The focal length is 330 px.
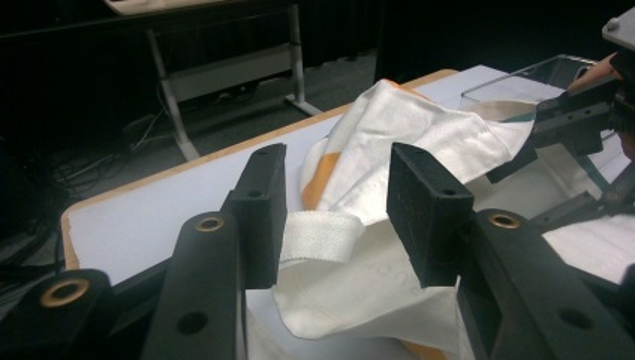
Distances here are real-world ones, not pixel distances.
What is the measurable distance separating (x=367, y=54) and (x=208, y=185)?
2.803m

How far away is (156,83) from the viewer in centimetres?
177.0

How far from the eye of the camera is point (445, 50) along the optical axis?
109.0 cm

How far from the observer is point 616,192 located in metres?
0.202

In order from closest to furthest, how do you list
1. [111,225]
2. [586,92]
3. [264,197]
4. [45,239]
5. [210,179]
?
[264,197] → [586,92] → [111,225] → [210,179] → [45,239]

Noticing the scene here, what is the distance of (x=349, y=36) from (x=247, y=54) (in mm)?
1165

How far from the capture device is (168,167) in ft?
5.338

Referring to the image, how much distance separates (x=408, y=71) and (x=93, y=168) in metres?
1.581

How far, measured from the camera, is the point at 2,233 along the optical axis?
1.232 meters

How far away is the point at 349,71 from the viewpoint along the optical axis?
2.603m

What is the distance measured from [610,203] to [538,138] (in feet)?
0.226

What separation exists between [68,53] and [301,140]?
1403 millimetres

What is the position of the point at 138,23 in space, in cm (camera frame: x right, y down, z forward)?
(-51.0, -44.7, 91.9)

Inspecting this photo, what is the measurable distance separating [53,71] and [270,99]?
1171mm

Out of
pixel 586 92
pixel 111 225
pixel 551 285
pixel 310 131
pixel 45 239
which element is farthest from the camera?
pixel 45 239

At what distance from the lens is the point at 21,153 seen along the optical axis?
4.822 feet

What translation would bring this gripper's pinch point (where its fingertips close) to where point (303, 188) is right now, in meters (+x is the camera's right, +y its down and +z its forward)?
(-0.022, 0.014, 0.280)

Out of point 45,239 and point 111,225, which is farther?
point 45,239

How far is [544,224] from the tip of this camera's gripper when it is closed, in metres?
0.192

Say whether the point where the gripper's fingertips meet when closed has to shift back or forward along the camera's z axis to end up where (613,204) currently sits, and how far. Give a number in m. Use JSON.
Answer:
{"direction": "forward", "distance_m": 0.093}

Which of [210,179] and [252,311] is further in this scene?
[210,179]

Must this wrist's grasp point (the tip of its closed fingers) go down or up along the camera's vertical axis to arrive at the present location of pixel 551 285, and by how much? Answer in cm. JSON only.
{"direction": "down", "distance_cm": 2.3}

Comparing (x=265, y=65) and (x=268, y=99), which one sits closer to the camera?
(x=265, y=65)

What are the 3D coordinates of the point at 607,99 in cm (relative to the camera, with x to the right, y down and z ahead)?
(21.1, -5.9, 23.5)

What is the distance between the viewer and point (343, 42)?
8.604 ft

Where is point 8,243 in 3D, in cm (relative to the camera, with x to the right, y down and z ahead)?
(-119.4, 24.5, 124.7)

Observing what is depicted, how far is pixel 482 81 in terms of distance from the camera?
25.96 inches
